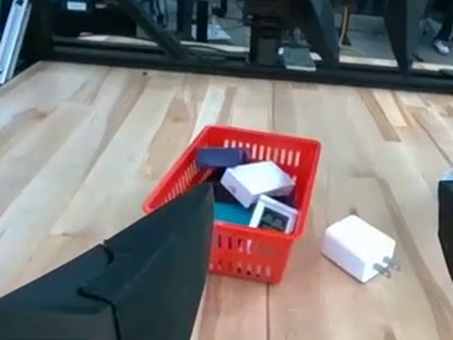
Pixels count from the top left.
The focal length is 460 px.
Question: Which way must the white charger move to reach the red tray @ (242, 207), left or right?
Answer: left

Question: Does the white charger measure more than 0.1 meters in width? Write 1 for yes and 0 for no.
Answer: 0

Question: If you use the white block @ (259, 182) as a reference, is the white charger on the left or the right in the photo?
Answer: right

